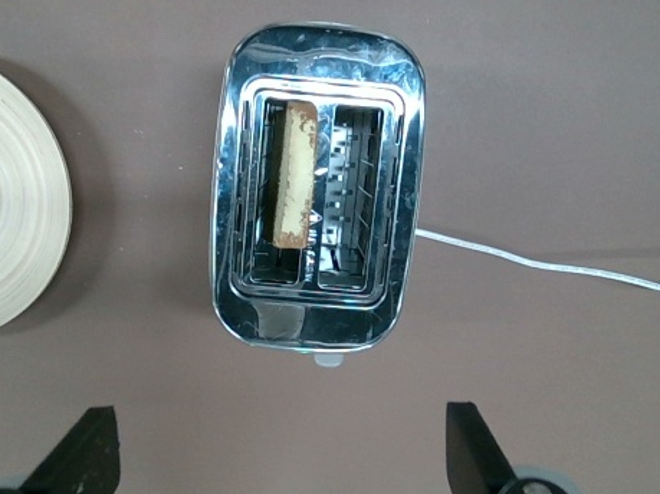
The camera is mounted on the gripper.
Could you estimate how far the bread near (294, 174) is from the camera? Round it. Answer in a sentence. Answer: I'd say 40cm.
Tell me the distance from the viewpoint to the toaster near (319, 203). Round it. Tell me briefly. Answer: Close to 42cm.
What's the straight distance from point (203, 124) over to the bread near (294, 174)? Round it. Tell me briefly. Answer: Approximately 22cm.
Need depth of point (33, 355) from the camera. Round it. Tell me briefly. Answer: Approximately 62cm.
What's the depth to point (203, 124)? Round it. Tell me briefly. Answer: About 57cm.
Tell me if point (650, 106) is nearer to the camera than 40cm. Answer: no
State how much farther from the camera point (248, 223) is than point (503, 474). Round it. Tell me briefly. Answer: 30cm.
